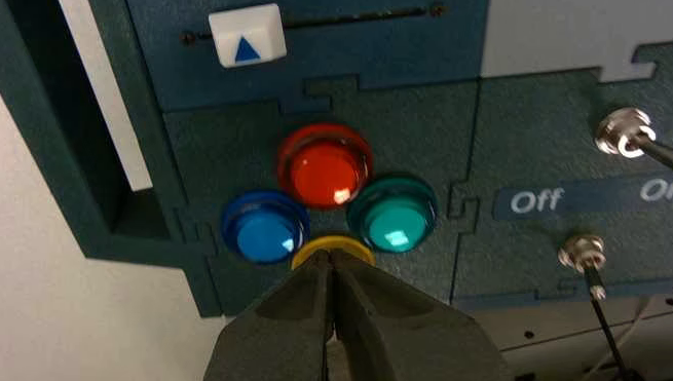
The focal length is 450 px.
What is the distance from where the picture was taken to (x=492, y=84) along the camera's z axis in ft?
0.465

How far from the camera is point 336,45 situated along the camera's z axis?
5.10 inches

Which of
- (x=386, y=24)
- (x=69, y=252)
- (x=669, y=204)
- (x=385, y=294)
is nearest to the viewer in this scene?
(x=385, y=294)

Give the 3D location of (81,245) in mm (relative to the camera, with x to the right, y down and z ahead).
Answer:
(-98, 21, 163)

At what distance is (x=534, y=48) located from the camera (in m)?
0.136

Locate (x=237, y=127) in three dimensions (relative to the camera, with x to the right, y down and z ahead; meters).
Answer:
(-0.032, -0.020, 0.142)

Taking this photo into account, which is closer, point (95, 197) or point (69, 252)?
point (95, 197)

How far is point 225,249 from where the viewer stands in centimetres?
17.1

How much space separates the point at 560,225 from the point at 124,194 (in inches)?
6.79

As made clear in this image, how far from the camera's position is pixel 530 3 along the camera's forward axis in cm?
12.9

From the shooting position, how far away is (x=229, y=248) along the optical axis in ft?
0.536

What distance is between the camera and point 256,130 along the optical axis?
0.469 ft

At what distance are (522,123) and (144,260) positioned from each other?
0.481 feet

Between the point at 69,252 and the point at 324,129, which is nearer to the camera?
the point at 324,129

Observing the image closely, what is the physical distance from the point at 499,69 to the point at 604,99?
38 mm

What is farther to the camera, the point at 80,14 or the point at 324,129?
the point at 80,14

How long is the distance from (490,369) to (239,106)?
3.98 inches

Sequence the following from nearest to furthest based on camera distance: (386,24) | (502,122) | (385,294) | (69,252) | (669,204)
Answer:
(385,294) < (386,24) < (502,122) < (669,204) < (69,252)

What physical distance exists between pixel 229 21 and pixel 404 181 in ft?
0.259

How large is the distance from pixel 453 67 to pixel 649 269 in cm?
13.3

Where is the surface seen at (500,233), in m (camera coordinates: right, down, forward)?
(0.063, 0.017, 0.178)

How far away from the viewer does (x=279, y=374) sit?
0.231ft

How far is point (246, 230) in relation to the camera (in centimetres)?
15.6
